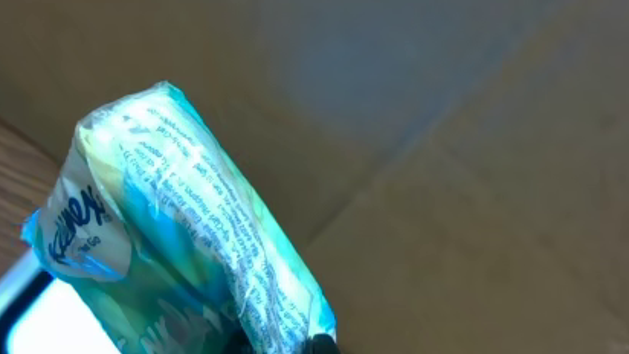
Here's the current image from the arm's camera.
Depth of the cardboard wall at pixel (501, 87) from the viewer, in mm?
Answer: 188mm
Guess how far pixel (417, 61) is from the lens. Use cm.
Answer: 19.2cm
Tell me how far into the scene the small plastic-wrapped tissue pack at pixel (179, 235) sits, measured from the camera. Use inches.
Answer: 3.3in
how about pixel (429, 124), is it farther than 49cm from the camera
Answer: No
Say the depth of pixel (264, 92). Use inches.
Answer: 8.7in
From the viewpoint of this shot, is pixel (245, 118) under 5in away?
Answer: No
